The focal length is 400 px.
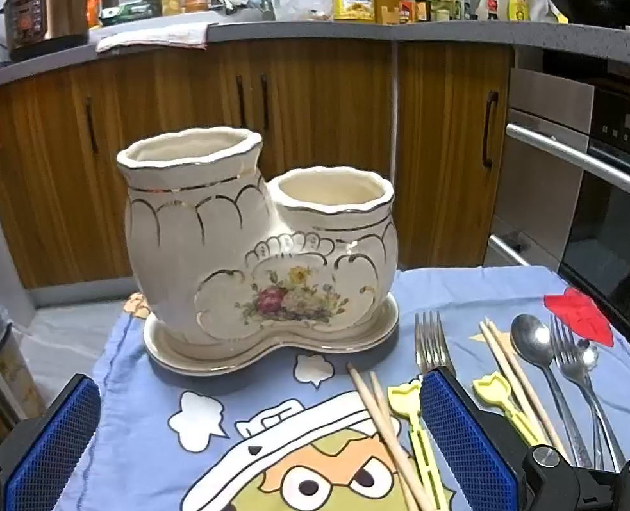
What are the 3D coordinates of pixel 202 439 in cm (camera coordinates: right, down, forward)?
(-6.5, 11.1, 21.1)

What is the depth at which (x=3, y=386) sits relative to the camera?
0.372 m

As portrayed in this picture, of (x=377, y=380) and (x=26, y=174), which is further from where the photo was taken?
(x=26, y=174)

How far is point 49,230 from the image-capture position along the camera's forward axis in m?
0.975

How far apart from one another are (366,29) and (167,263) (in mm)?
983

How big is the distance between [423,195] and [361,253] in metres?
0.848

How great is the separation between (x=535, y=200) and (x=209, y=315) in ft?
2.020

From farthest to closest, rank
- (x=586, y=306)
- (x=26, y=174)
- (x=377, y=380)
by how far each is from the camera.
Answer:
(x=26, y=174) → (x=586, y=306) → (x=377, y=380)

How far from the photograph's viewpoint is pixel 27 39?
76.2 centimetres

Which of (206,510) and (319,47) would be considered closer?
(206,510)

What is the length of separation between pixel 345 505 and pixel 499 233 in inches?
26.58

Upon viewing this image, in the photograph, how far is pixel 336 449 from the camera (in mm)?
212

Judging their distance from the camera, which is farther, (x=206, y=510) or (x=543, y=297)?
(x=543, y=297)

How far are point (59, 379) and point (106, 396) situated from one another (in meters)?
0.856

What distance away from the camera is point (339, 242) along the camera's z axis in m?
0.227

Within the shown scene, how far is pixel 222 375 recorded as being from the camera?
25.7 cm

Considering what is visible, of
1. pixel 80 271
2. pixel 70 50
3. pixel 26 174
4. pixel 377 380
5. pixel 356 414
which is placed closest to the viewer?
pixel 356 414

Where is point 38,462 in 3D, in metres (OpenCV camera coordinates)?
(-0.059, 0.046, 0.062)

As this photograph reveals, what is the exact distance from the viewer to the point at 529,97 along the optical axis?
57.3 cm

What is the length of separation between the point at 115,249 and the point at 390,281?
1032 millimetres

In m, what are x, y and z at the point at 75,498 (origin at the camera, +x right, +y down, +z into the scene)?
(-0.129, 0.137, 0.159)

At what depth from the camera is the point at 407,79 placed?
3.184 feet

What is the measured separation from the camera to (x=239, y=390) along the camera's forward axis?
24.9cm
